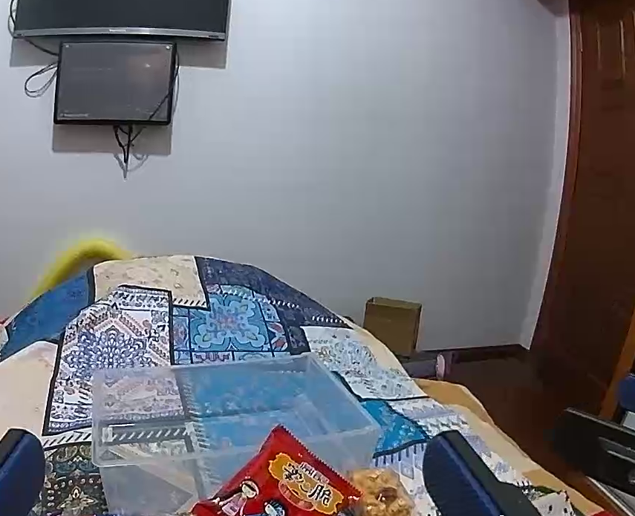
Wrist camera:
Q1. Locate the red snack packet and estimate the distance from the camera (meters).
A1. x=279, y=503, 0.29 meters

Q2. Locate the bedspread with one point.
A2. x=235, y=314

